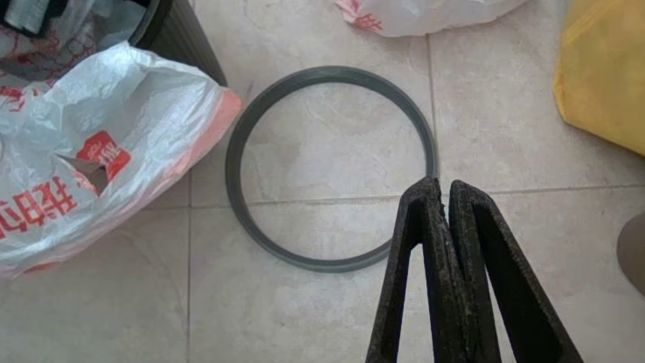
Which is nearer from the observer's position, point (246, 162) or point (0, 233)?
point (0, 233)

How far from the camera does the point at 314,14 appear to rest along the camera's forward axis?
727mm

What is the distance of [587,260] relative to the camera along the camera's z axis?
24.21 inches

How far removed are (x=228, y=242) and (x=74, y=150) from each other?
249mm

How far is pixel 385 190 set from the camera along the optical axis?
66.7 cm

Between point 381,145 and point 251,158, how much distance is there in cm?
15.8

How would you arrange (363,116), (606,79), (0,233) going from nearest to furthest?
(0,233)
(606,79)
(363,116)

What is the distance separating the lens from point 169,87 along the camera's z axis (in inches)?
18.79

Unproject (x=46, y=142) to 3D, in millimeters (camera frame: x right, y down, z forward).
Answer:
(-205, -29, 454)

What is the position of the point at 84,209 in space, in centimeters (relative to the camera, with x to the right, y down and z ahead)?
(-18.7, 2.3, 47.4)

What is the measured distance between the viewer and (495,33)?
696 millimetres

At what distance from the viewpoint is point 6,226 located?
1.547 feet

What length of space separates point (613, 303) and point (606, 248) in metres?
0.064

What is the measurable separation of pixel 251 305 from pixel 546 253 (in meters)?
0.351

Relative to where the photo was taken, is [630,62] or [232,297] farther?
[232,297]

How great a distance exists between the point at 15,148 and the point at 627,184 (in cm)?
62.2

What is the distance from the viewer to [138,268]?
0.680 m

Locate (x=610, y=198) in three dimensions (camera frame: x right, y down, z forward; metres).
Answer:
(0.347, 0.019, 0.628)

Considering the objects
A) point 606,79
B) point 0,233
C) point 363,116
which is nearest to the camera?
point 0,233

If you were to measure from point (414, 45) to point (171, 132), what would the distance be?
1.152 ft

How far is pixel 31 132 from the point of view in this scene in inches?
17.77

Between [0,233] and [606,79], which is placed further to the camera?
[606,79]

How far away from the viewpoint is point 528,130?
0.661 m
